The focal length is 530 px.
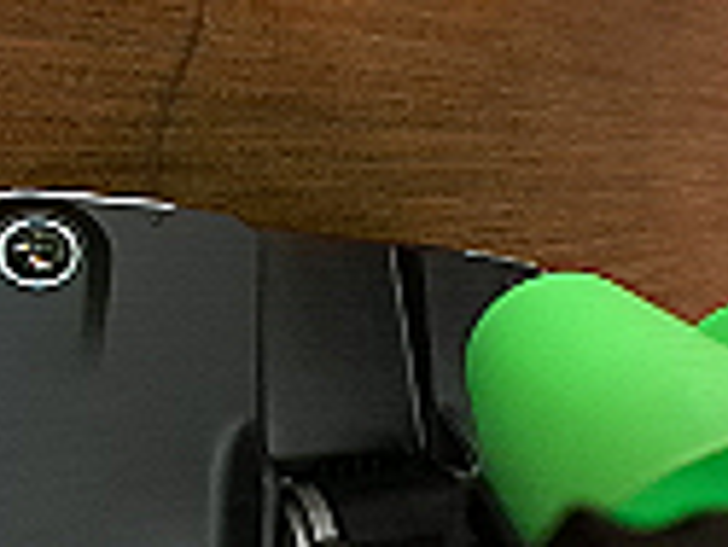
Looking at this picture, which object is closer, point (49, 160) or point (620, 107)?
point (49, 160)

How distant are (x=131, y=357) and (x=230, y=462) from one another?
0.12 meters

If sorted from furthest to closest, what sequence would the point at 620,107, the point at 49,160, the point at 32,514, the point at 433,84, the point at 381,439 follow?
the point at 620,107, the point at 433,84, the point at 49,160, the point at 381,439, the point at 32,514

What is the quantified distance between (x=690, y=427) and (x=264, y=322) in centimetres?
42.8

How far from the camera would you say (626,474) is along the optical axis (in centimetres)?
12.7

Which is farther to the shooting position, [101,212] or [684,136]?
[684,136]

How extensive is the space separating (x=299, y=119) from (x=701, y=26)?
1332 mm

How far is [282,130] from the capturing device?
862 mm

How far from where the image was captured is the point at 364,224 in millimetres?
905

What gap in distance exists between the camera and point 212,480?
17.14 inches

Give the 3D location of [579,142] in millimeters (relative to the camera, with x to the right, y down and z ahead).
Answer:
(497, -303, 1184)

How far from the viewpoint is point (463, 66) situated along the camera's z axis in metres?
1.06

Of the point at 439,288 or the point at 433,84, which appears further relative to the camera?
the point at 433,84

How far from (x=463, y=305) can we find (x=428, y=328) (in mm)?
55

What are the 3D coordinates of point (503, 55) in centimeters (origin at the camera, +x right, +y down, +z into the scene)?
(30.0, -46.9, 111.3)

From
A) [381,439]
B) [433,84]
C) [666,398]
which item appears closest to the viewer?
[666,398]

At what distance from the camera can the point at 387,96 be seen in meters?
0.96

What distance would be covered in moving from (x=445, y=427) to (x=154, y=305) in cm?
31.3

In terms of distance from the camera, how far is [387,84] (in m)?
0.97

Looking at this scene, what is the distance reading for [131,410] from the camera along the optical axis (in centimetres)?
43.1

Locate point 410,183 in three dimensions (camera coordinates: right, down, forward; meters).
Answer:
(0.086, -0.165, 0.962)

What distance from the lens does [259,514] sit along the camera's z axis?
414 mm

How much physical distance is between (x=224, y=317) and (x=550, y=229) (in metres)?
0.83
